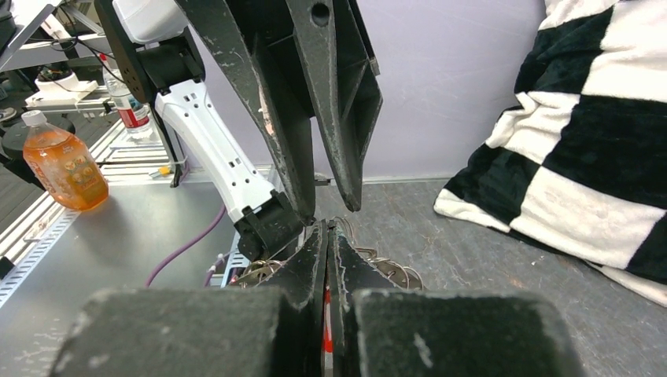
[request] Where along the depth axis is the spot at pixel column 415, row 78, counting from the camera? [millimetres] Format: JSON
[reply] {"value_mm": 684}
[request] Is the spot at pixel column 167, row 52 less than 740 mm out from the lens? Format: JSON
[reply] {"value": true}
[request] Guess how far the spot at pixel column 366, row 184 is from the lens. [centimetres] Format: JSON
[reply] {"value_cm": 73.3}
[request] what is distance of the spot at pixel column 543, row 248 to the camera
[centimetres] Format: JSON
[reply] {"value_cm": 57.2}
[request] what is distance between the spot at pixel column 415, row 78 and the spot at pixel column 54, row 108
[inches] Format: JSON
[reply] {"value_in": 44.3}
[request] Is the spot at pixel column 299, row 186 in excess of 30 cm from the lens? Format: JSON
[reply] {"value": false}
